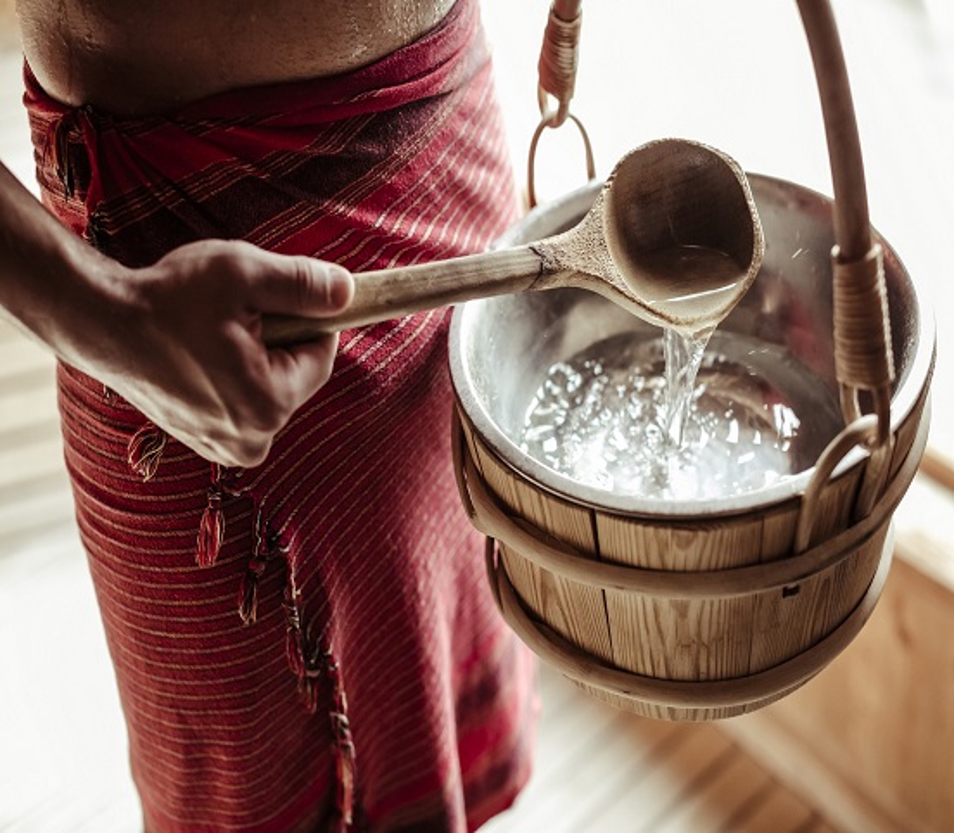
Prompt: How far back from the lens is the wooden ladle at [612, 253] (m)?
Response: 1.008

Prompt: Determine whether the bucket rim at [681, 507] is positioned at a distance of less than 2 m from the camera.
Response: Yes.

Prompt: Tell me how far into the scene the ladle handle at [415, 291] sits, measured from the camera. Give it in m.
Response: 0.901

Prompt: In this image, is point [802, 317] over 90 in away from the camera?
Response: No.

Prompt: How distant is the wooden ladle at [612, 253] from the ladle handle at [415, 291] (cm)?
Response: 15.5

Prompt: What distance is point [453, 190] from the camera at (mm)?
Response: 1099

